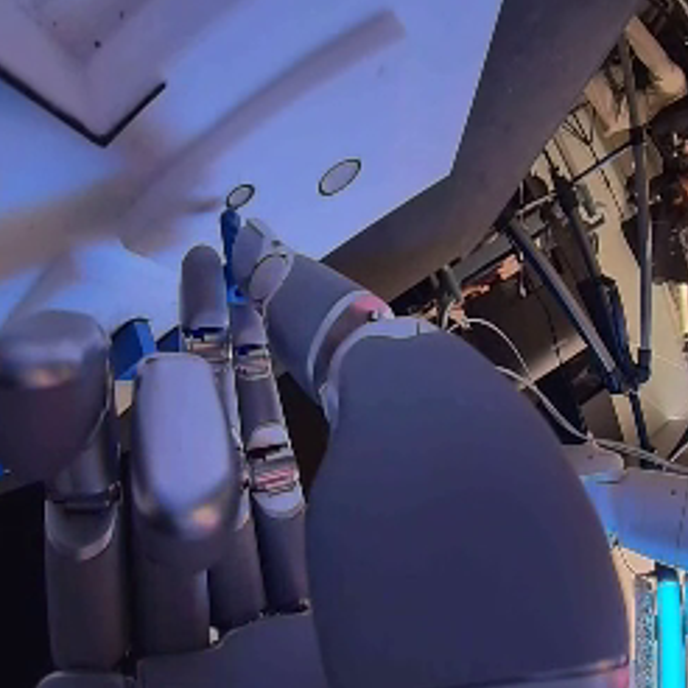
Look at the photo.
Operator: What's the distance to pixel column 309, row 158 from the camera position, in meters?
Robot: 0.147
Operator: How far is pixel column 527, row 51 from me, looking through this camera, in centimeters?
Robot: 16.8
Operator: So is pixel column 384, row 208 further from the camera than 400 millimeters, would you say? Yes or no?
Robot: no
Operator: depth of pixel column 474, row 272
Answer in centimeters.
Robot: 137.2
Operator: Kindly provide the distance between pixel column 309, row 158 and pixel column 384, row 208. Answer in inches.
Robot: 4.6
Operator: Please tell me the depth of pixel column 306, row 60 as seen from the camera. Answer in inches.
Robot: 4.1
